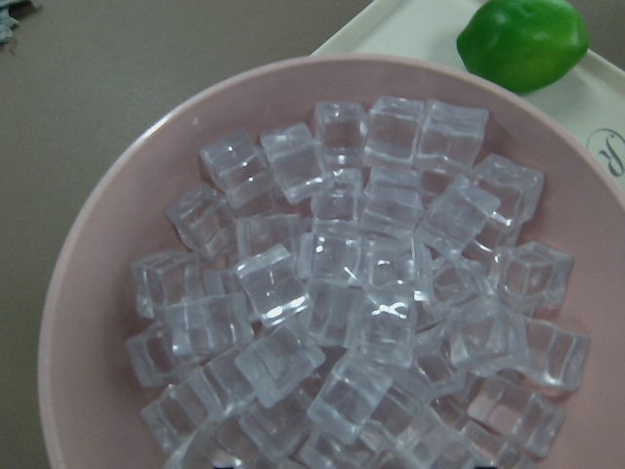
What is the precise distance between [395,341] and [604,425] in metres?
0.078

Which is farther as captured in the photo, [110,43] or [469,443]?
[110,43]

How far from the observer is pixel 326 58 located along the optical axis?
0.175 metres

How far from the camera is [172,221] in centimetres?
18.8

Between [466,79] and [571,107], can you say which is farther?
[571,107]

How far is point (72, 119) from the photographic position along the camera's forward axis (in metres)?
0.282

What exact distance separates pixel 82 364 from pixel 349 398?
95 millimetres

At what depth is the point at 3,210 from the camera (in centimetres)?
26.3

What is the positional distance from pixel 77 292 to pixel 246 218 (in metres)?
0.068

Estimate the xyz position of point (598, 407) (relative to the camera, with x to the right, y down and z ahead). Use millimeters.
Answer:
(102, 63, 162)

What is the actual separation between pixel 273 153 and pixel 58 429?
0.121m

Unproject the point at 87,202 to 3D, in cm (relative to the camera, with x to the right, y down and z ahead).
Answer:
(-7.8, -1.0, 15.5)

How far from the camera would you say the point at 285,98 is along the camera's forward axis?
0.603ft

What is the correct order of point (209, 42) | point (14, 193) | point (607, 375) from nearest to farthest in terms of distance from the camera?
point (607, 375), point (14, 193), point (209, 42)

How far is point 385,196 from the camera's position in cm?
18.6

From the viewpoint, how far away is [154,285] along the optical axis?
18.1cm

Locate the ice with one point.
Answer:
(342, 292)

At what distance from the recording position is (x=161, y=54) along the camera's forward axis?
298 millimetres
